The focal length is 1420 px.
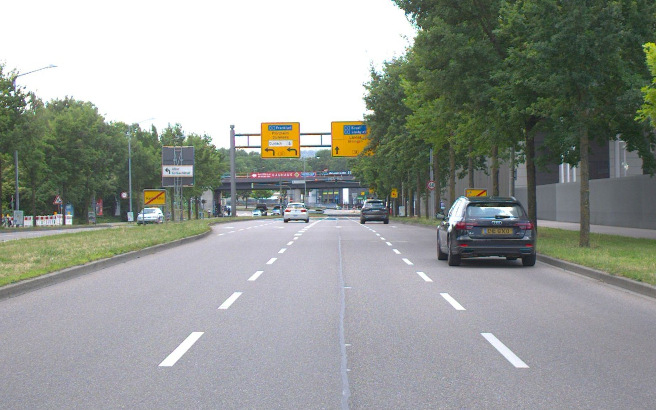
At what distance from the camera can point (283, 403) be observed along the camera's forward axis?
10.1 metres

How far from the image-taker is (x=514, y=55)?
140 feet

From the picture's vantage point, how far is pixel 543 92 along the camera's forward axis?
134ft

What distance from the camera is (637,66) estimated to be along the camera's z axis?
34.6 metres

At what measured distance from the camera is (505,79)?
43213mm

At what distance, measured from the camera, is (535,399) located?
33.7 ft

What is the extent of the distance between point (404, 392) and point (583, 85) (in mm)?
25093

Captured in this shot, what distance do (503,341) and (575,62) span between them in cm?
2023

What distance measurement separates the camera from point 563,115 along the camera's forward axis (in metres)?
40.7

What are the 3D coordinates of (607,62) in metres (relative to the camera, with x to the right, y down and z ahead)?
(6.77, -3.43, 34.34)

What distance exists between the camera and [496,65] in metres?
42.3

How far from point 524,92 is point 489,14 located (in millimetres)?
3437

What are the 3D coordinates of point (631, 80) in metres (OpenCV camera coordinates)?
(7.38, -3.01, 34.58)

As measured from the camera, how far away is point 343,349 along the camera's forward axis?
13600 millimetres

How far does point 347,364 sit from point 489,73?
100 feet

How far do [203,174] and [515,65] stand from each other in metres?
32.0

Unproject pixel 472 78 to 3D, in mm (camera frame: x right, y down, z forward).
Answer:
(4318, -3742, 42528)

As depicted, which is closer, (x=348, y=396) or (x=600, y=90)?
(x=348, y=396)

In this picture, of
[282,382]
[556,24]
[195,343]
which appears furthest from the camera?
[556,24]

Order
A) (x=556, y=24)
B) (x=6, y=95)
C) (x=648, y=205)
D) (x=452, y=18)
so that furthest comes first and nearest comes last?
(x=6, y=95) → (x=648, y=205) → (x=452, y=18) → (x=556, y=24)

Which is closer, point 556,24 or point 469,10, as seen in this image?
point 556,24

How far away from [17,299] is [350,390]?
9366 millimetres

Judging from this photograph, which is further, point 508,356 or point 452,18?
point 452,18
